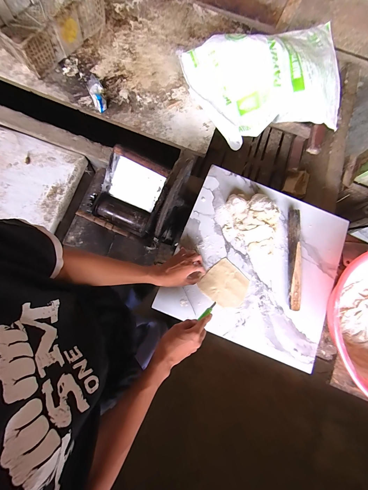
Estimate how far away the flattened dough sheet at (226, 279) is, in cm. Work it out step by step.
Edges: (208, 269), (244, 300)
Actual size: about 14.0 cm
Apparent size = sqrt((244 - 208)^2 + (300 - 269)^2) = 48 px
Focal length: about 220 px
Depth = focal length * actual size / apparent size = 220 * 14.0 / 48 = 64.2 cm
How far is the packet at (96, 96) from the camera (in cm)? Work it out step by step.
Edges: (90, 76), (105, 111)
Actual size: about 15.3 cm
Apparent size = sqrt((105 - 90)^2 + (111 - 76)^2) = 38 px
Depth = focal length * actual size / apparent size = 220 * 15.3 / 38 = 88.6 cm
